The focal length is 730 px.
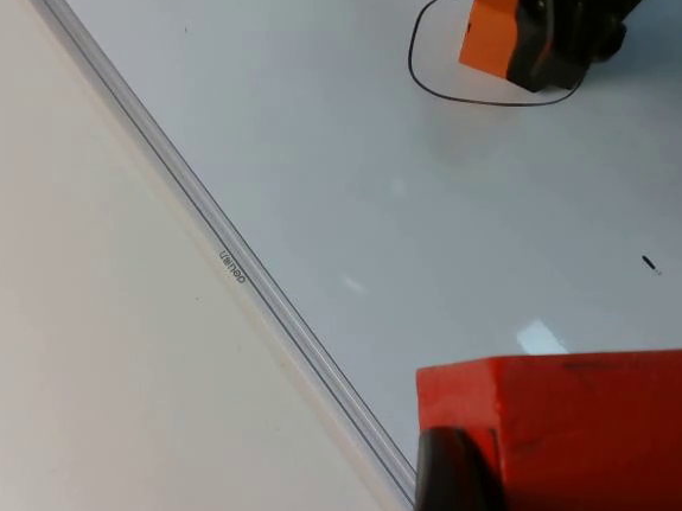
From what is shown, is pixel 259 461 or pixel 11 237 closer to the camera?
pixel 259 461

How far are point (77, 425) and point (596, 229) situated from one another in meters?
0.29

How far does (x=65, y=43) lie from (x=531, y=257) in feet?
1.02

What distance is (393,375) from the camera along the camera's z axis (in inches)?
14.78

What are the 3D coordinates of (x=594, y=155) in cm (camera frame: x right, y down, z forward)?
(14.8, -5.8, 42.3)

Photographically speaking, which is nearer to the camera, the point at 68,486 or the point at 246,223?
the point at 68,486

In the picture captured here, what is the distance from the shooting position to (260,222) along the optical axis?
0.41 metres

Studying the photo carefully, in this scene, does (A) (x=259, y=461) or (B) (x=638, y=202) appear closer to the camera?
(A) (x=259, y=461)

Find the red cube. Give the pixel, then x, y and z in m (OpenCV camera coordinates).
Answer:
[593, 449], at (0.036, 0.028, 0.104)

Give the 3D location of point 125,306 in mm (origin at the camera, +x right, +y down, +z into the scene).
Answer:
(-116, 28, 395)

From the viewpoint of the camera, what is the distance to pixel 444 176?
41.8 centimetres

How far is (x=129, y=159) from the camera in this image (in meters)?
0.43

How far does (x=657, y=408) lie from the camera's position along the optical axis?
107 mm

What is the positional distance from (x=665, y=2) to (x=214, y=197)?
0.31 meters

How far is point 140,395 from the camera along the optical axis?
37.6cm

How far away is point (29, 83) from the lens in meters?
0.45

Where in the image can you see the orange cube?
(498, 34)

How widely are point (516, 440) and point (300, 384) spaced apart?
0.28m

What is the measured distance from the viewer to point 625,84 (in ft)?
1.45
